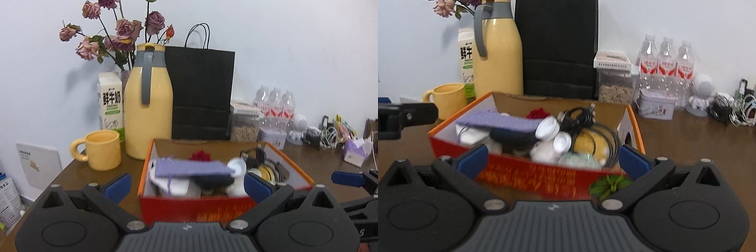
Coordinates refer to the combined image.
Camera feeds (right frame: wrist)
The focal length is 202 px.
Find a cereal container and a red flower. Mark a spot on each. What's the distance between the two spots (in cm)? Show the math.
Cereal container: pixel (616, 82), depth ≈ 52.8 cm
Red flower: pixel (538, 113), depth ≈ 44.6 cm
Difference in the image plane ≈ 21.9 cm
Depth difference = 52.8 - 44.6 = 8.2 cm
Total distance = √(difference in the image plane² + depth difference²) = √(21.9² + 8.2²) = 23.4 cm
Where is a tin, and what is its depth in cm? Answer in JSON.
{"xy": [656, 107], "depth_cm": 50.4}
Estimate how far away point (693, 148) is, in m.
0.368
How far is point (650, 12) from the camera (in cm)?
54.8
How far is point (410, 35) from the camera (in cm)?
88.0
